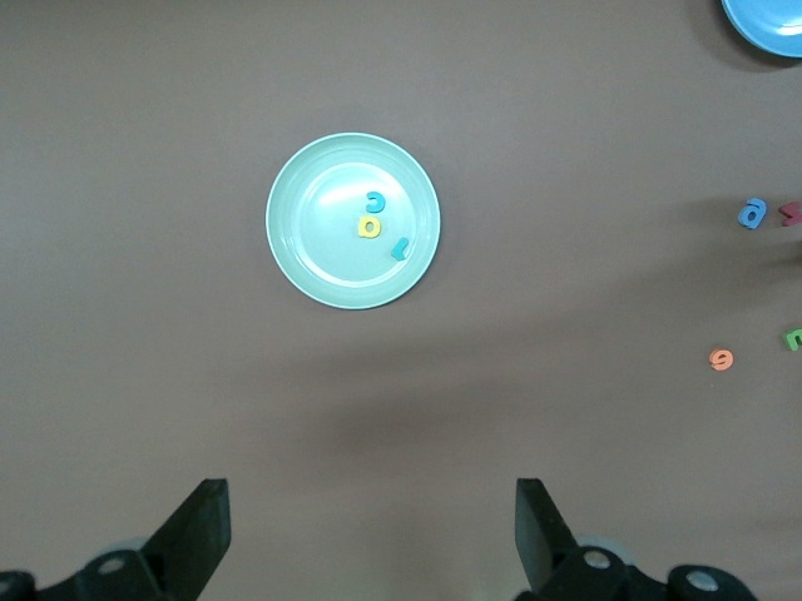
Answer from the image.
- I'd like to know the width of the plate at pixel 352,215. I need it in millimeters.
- 196 mm
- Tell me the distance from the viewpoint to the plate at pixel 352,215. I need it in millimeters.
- 566 mm
